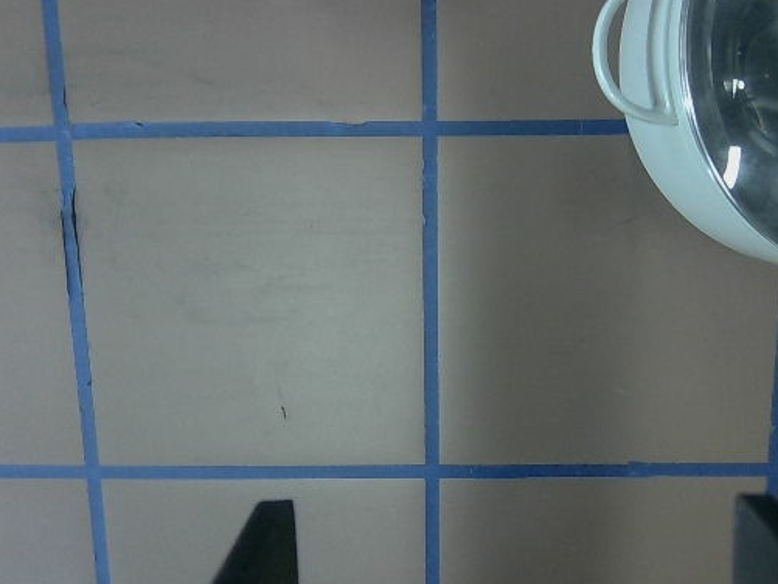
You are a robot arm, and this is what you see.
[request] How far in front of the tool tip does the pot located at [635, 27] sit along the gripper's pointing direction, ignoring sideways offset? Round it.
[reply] about 0.23 m
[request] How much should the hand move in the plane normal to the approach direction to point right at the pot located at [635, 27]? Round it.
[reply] 0.08 m right; 0.15 m up
